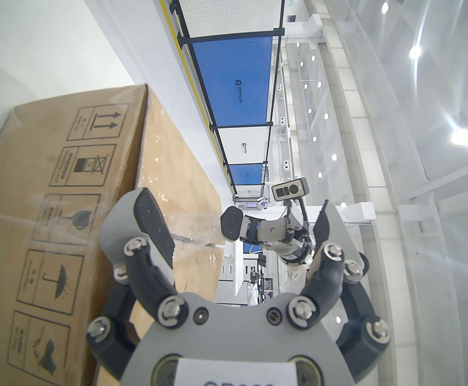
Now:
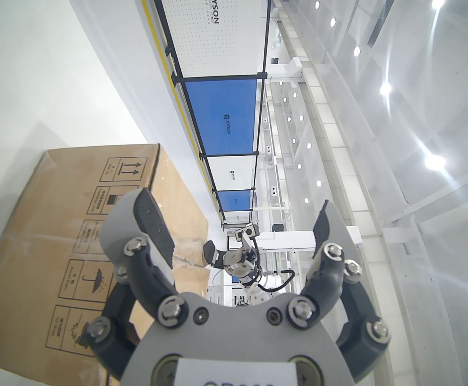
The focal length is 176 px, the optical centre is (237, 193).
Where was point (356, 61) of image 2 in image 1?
[383, 19]
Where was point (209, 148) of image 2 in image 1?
[220, 119]
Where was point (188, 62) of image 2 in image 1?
[195, 19]
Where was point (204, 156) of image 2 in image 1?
[214, 127]
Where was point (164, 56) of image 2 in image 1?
[169, 14]
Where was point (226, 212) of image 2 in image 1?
[237, 186]
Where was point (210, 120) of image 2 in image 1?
[220, 86]
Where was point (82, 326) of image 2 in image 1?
[45, 344]
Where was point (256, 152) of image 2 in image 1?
[270, 123]
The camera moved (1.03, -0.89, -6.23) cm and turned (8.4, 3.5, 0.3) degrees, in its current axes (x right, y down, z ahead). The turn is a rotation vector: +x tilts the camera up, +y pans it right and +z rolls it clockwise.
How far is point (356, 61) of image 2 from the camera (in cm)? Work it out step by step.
In image 1: (383, 19)
Lens distortion: too large to triangulate
Depth ≈ 512.6 cm
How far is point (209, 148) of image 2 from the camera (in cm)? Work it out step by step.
In image 1: (220, 119)
Lens distortion: small
Without the rotation = (220, 119) rotated by (-8.4, -3.5, -0.3) degrees = (210, 147)
Parallax in x = 210 − 209 = 1 px, too small to triangulate
Depth ≈ 325.7 cm
